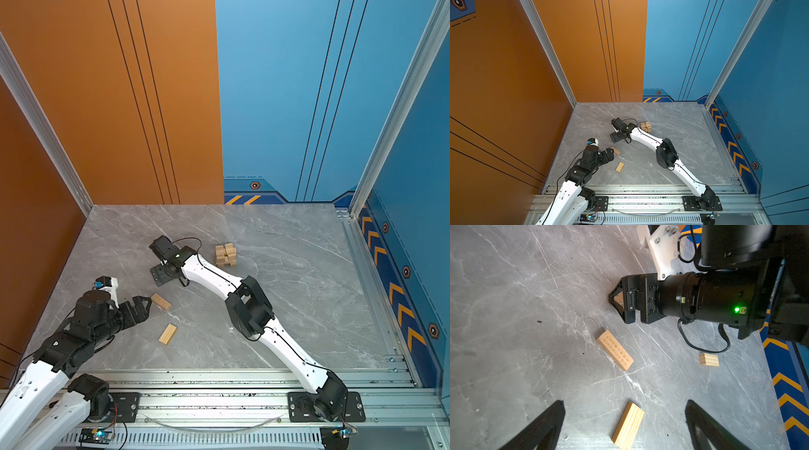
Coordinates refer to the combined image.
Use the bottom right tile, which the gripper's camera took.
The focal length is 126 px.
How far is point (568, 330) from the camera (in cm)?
21.4
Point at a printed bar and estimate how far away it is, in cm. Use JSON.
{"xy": [614, 350], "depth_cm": 22.8}
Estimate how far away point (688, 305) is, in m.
0.158
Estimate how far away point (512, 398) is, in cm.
16.2
